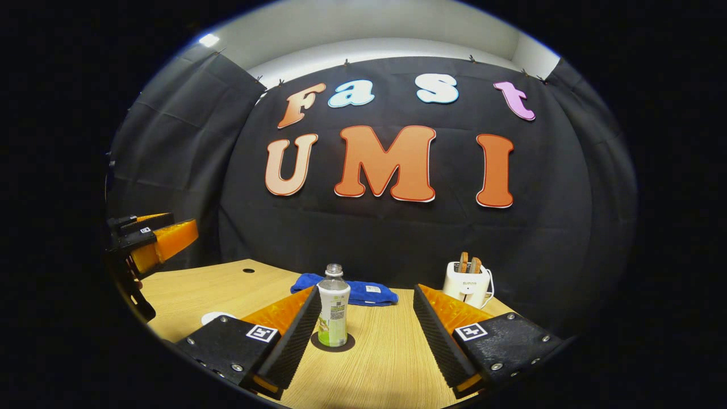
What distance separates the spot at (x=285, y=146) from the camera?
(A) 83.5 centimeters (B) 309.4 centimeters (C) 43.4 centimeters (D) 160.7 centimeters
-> A
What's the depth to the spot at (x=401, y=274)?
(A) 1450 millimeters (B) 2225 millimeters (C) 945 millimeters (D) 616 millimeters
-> D
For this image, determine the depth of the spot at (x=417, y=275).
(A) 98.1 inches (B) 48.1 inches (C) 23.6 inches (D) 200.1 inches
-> C
